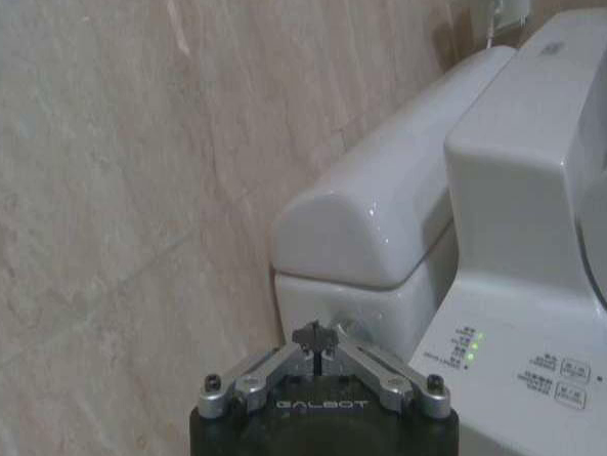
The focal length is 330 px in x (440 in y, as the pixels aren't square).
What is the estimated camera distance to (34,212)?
0.685ft

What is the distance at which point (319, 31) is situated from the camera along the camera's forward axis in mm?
401

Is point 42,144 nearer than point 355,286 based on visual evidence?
Yes

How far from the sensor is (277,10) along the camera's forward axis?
0.361 m

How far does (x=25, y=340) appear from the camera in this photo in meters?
0.199

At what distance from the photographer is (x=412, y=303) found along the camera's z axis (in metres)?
0.280

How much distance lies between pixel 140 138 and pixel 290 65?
0.176m

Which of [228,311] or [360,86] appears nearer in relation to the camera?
[228,311]

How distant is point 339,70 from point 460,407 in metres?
0.325

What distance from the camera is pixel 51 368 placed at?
0.677 ft

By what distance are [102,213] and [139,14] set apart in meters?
0.125

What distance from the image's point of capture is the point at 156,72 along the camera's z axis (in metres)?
0.269

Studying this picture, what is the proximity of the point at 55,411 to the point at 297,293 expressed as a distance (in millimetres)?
199

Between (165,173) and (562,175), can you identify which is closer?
(562,175)

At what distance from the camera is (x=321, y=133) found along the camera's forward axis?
38.6 cm

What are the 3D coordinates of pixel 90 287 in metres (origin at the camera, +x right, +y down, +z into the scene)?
(-0.147, 0.031, 0.224)

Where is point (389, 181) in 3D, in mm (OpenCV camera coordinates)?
(77, -31, 302)
